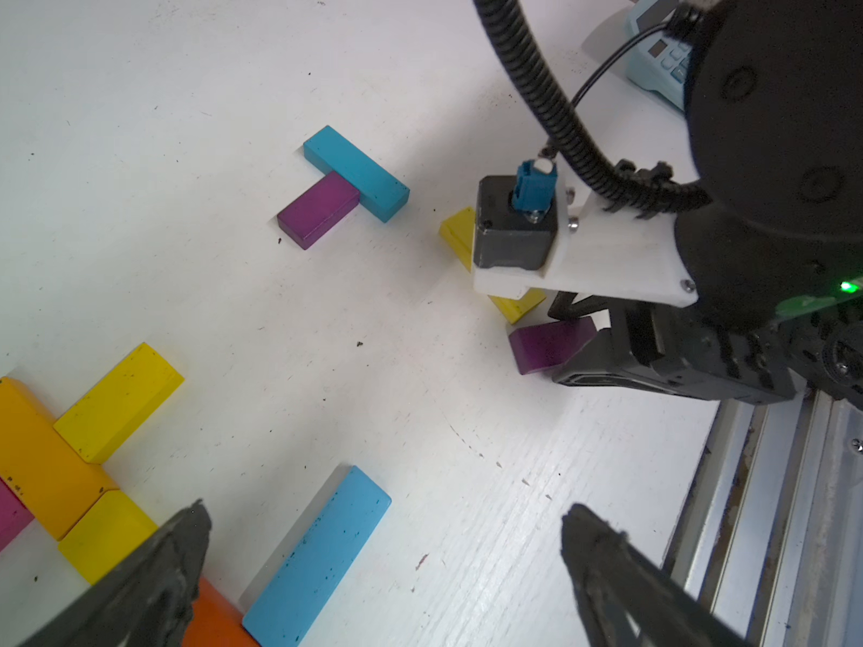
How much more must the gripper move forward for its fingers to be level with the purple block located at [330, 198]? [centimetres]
22.1 cm.
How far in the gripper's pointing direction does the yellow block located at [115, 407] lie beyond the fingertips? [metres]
0.100 m.
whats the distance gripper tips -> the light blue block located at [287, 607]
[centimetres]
13.0 cm.
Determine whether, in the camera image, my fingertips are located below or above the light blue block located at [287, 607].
Above.
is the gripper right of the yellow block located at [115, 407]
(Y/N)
Y.
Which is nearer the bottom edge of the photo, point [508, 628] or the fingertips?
Point [508, 628].
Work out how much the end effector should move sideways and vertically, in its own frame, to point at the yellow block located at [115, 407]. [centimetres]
Left by 15.2 cm, then down by 4.7 cm.
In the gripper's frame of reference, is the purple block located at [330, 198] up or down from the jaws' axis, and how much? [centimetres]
Up by 4.0 cm.
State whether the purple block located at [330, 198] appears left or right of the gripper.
Left.
